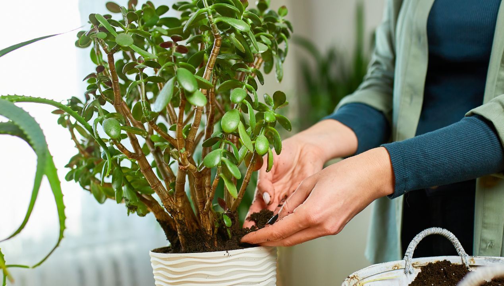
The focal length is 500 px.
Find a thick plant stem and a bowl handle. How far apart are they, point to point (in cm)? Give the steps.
Thick plant stem: pixel (135, 143), depth ≈ 60.7 cm
Bowl handle: pixel (429, 233), depth ≈ 59.5 cm
Difference in the image plane ≈ 37.1 cm
Depth difference = 60.7 - 59.5 = 1.2 cm
Total distance = √(difference in the image plane² + depth difference²) = √(37.1² + 1.2²) = 37.1 cm
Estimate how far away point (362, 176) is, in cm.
64.2
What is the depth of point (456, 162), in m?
0.687
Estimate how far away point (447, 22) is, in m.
0.844
